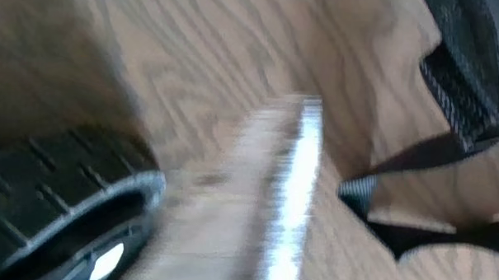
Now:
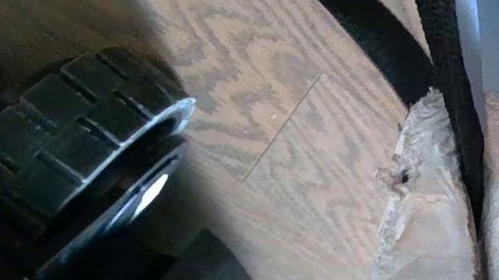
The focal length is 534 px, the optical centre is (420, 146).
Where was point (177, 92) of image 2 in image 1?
[144, 167]
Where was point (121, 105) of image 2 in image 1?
[79, 174]
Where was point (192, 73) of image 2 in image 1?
[166, 152]
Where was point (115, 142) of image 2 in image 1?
[65, 209]
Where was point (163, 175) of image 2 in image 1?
[119, 245]
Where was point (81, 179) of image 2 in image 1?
[26, 242]
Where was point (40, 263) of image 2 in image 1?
out of view
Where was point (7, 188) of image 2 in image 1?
out of view
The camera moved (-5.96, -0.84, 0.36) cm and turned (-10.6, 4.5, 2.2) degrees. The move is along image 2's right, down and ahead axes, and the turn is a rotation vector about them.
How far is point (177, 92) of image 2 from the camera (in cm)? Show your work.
Same point in image 1: (144, 167)
Lens distortion: small
With the camera's turn undone = (144, 167) rotated by (10.6, -4.5, -2.2) degrees = (85, 78)
Parallax in x = 85 - 177 = -92 px
Pixels from centre = 85 - 420 = -335 px
Depth = (focal length * move right - pixels from centre * move ahead) / parallax = (534 * (-5.96) - (-335) * 0.36) / (-92) = (-3182.64 - (-120.6)) / (-92) = -3062.04 / (-92) = 33.3 cm
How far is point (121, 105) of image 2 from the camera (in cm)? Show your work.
Same point in image 1: (79, 174)
Lens distortion: small
With the camera's turn undone = (79, 174) rotated by (10.6, -4.5, -2.2) degrees = (14, 88)
Parallax in x = 14 - 121 = -107 px
Pixels from centre = 14 - 420 = -406 px
Depth = (focal length * move right - pixels from centre * move ahead) / parallax = (534 * (-5.96) - (-406) * 0.36) / (-107) = (-3182.64 - (-146.16)) / (-107) = -3036.48 / (-107) = 28.4 cm
